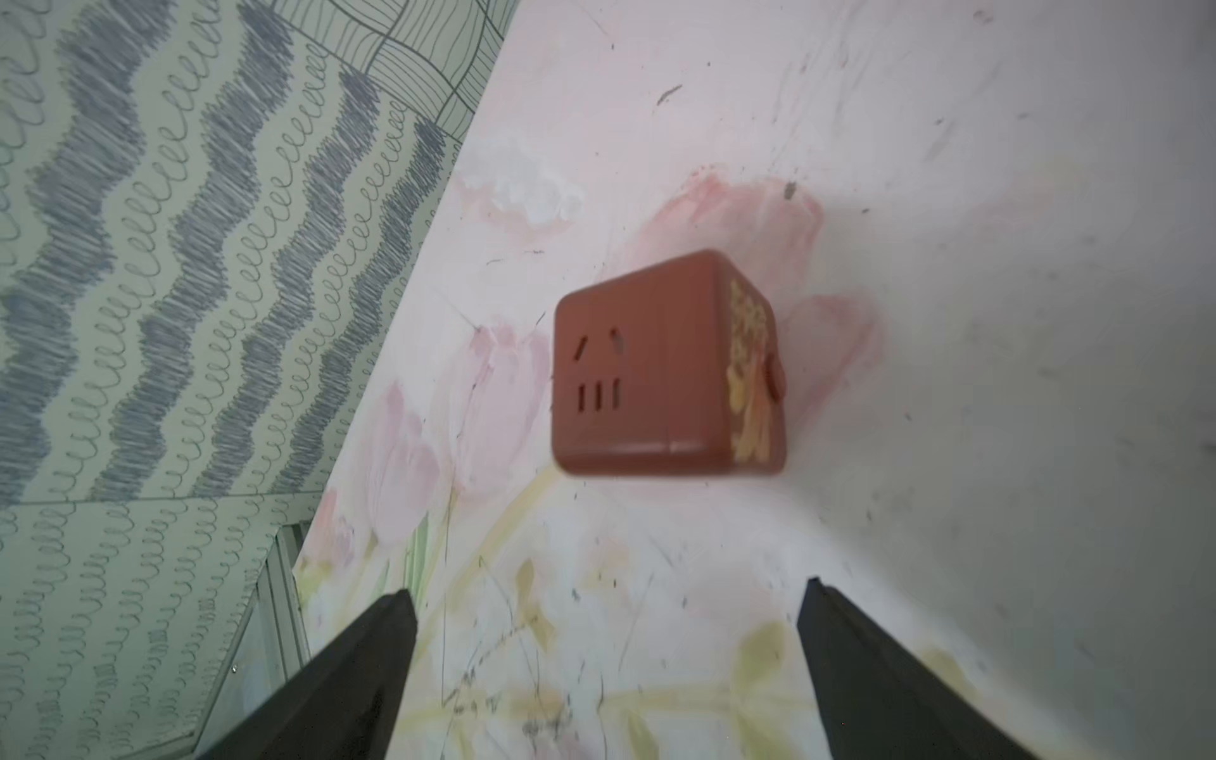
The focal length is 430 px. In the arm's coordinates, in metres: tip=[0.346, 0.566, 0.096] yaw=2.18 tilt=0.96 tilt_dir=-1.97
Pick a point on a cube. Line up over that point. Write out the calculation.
Cube: at (657, 368)
Going straight down, the gripper lands at: (727, 579)
Error right in the picture ≈ 0.010 m, ignoring height (the point only appears left of the landing spot because of the viewpoint)
Error up in the picture ≈ 0.055 m
Picture right, in the arm's axes = (cos(yaw), sin(yaw)) = (cos(2.18), sin(2.18)) = (-0.572, 0.820)
Picture up, in the arm's axes = (-sin(yaw), cos(yaw)) = (-0.820, -0.572)
Move = error right × picture right + error up × picture up = 0.010 × (-0.572, 0.820) + 0.055 × (-0.820, -0.572) = (-0.051, -0.023) m
New position = tip + move = (0.346, 0.566) + (-0.051, -0.023) = (0.295, 0.543) m
Distance to move = √((-0.051)² + (-0.023)²) = 0.056 m
Lined up before the move (within 0.02 m)? 0.056 ≥ 0.02, so no
